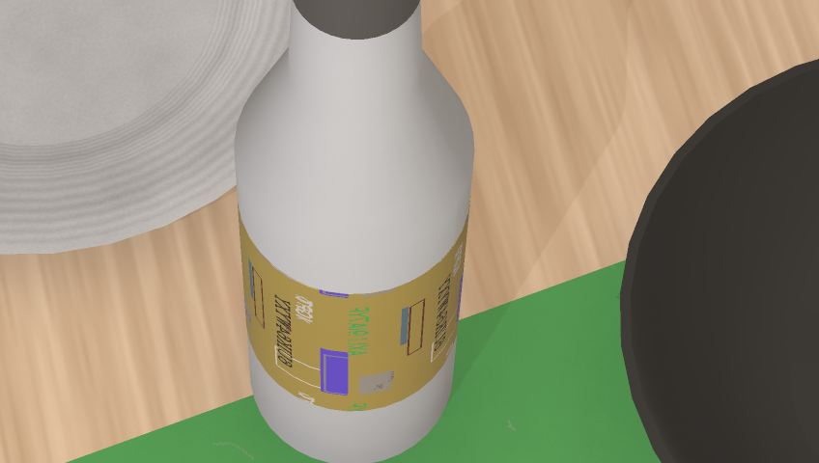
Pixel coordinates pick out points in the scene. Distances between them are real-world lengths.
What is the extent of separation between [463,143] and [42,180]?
192 mm

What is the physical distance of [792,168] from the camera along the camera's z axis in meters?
0.793

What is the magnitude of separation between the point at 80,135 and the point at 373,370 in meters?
0.152

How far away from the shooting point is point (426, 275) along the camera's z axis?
2.202 ft

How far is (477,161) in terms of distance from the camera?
816mm

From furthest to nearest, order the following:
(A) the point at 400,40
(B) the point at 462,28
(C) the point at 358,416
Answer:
(B) the point at 462,28 → (C) the point at 358,416 → (A) the point at 400,40

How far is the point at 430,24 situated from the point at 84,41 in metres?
0.109

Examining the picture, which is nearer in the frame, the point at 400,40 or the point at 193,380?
the point at 400,40

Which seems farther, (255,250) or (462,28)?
(462,28)

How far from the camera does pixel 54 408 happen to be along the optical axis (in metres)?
0.775

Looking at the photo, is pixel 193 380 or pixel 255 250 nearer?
pixel 255 250

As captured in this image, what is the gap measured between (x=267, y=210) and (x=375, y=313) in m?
0.048

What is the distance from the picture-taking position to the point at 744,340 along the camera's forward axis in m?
0.783

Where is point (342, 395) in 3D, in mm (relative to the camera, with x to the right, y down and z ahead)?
(-18, 45, 724)

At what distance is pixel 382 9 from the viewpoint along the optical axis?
22.67 inches

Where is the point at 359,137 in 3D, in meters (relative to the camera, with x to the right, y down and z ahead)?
(-0.012, -0.022, 0.620)

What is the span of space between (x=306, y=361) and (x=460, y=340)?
89mm

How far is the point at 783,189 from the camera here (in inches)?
31.22

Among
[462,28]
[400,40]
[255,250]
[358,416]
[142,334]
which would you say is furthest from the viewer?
[462,28]

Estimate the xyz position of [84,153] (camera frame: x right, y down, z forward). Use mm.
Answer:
(-99, -24, 806)

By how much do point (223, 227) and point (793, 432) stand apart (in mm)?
182

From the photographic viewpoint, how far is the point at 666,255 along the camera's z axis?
0.767 metres

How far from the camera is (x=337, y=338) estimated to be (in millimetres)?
690
